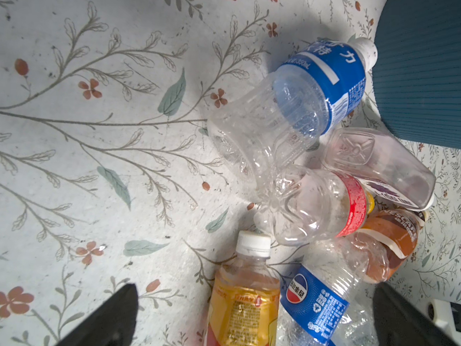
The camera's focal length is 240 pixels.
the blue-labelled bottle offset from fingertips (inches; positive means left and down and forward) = (-2.4, 4.9, 3.1)
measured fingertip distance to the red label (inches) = 6.1
